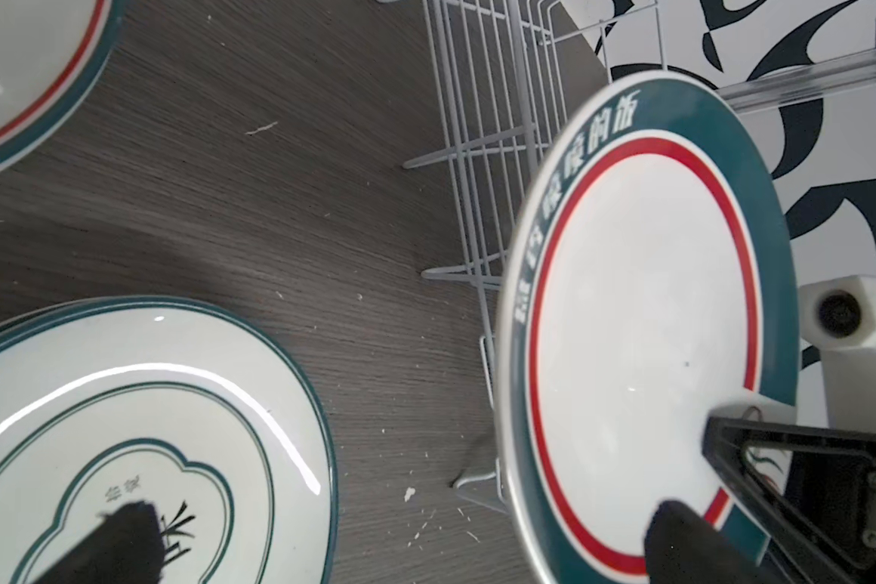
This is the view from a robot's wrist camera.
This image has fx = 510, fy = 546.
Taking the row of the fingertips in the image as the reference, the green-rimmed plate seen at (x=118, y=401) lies above it.
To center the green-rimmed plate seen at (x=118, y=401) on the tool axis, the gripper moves 9.4cm to the left and 3.5cm down.
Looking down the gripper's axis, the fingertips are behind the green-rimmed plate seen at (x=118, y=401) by 7.1cm.
